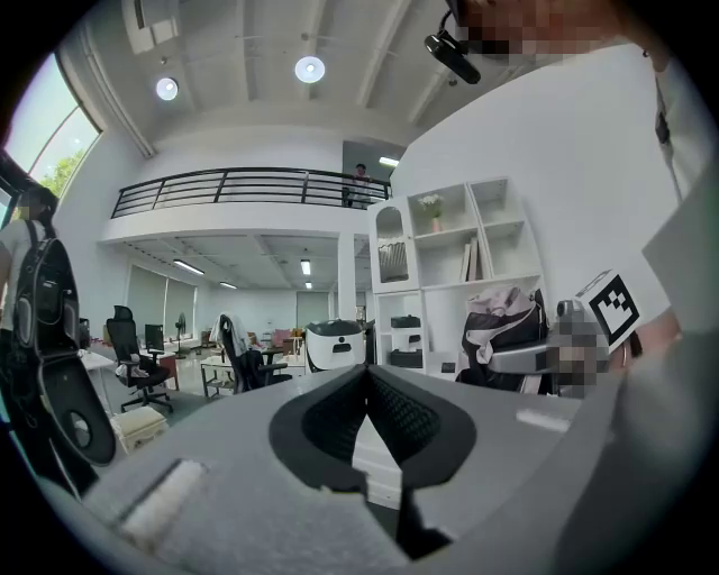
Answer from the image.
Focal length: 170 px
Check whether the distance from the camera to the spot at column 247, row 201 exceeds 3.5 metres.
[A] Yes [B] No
[B]
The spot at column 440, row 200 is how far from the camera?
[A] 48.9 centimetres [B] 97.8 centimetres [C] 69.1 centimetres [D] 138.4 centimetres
[B]
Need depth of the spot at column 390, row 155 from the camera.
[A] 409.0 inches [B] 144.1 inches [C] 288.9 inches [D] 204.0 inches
[B]
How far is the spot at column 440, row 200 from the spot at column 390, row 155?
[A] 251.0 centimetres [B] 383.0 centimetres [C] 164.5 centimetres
[B]
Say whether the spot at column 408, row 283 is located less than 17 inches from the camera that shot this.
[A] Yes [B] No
[B]
